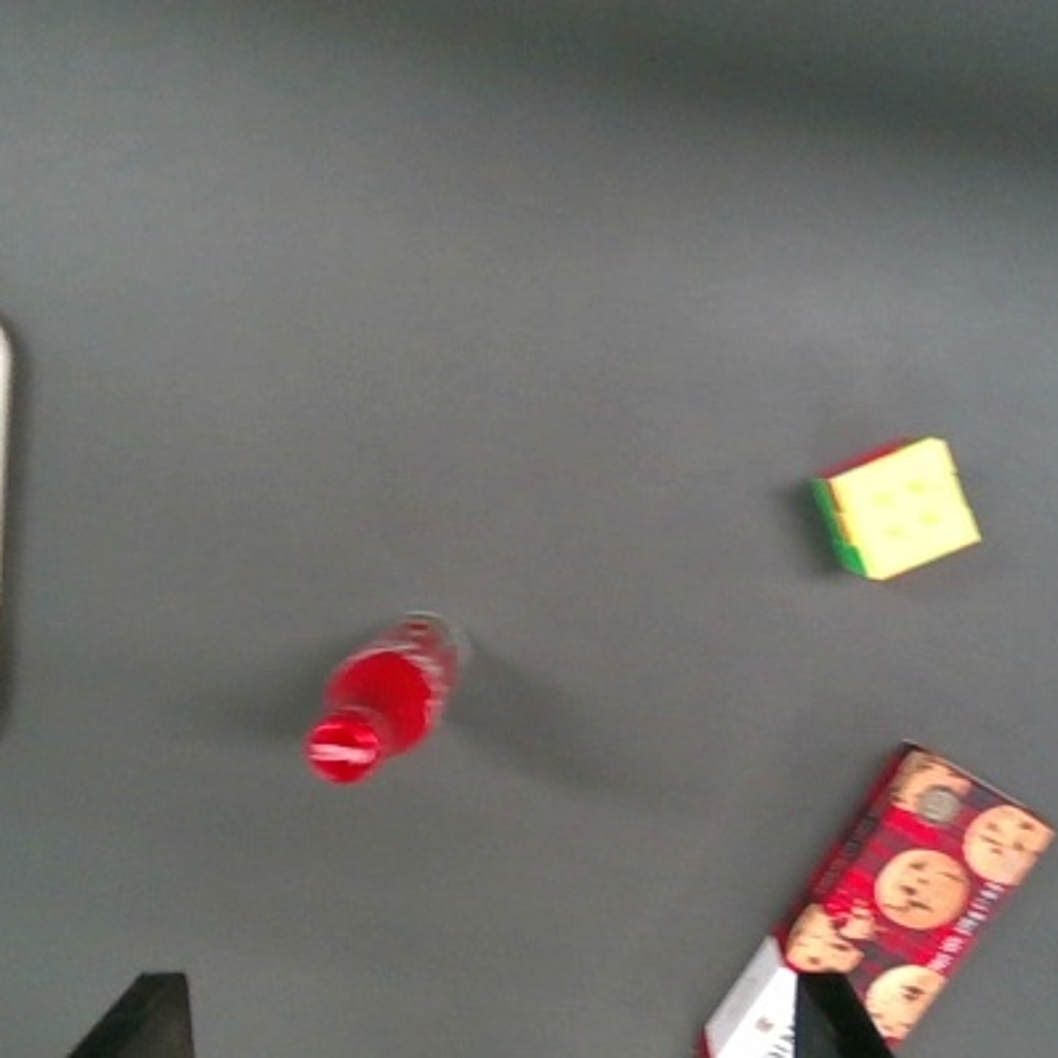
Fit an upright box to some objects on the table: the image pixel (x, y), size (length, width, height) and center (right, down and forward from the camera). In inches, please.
- red bottle: [389, 695], [1.9, 1.7, 7.4], [-2.5, 2.8, 19.7] in

